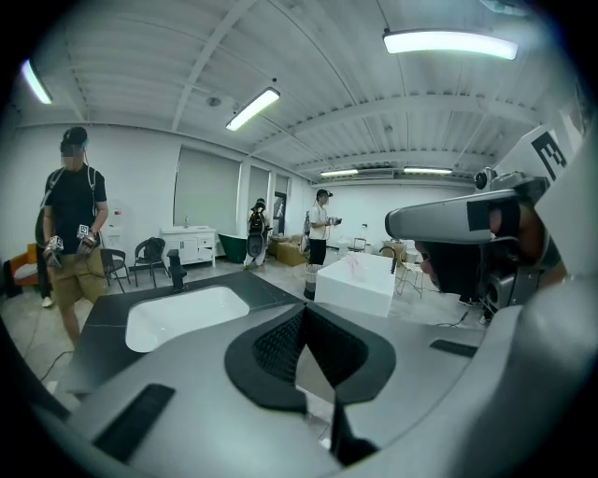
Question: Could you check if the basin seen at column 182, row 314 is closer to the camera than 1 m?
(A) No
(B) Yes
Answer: B

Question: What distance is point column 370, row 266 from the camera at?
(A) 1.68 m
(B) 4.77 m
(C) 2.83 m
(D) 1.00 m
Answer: A

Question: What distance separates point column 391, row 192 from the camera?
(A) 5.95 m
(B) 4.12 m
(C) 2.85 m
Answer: B

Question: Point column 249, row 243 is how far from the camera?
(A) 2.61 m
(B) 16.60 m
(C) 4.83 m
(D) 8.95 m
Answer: A

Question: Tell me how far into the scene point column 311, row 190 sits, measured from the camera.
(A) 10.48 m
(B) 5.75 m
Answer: B

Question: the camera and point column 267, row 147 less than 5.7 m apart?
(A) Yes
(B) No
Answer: A

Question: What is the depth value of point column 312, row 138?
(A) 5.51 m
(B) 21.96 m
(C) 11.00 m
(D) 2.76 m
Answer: D

